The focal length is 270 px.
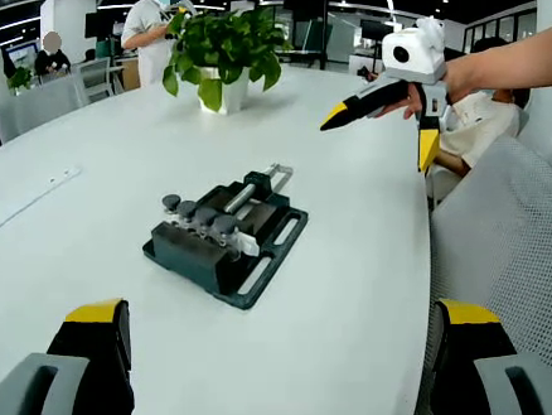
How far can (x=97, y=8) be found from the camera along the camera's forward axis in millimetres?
3556

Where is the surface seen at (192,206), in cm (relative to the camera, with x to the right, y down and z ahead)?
(-7.7, -0.1, 23.9)

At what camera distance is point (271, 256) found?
27.8 cm

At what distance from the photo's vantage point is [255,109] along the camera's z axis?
74.0 cm

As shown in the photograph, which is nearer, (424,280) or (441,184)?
(424,280)

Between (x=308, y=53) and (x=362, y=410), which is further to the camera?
(x=308, y=53)

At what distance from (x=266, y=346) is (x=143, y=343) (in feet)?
0.349

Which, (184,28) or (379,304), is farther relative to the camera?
(184,28)

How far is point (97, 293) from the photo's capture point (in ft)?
0.721

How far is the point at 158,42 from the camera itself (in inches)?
46.62

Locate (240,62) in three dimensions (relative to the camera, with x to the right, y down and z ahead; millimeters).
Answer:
(-90, -358, 591)

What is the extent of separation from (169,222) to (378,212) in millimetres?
267

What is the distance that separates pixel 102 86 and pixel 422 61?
3305 mm

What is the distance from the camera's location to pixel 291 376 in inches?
6.98

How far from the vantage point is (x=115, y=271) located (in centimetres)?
24.6

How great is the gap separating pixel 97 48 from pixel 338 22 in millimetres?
4532

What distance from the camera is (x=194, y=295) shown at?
0.770 ft

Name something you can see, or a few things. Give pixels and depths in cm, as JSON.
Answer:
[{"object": "vise", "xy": [226, 240], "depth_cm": 23.0}]
